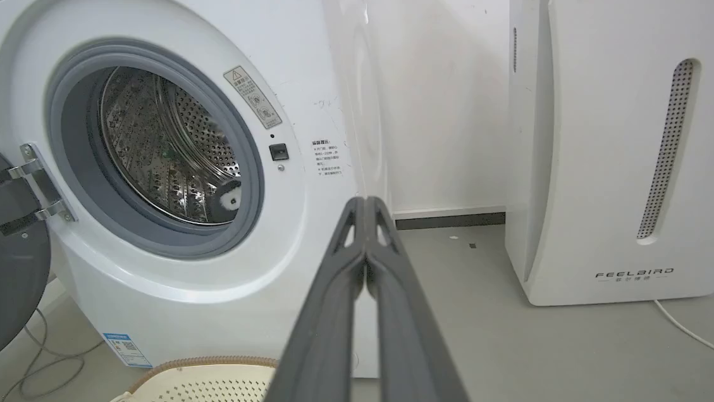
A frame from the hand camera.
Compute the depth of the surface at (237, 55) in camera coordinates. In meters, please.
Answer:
0.357
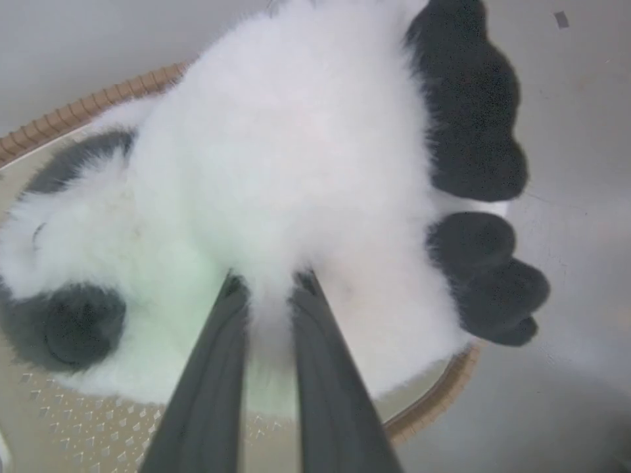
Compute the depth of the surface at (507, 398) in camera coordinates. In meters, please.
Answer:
0.368
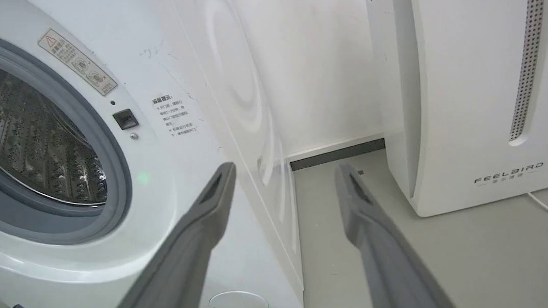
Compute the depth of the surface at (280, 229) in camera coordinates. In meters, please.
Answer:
0.455
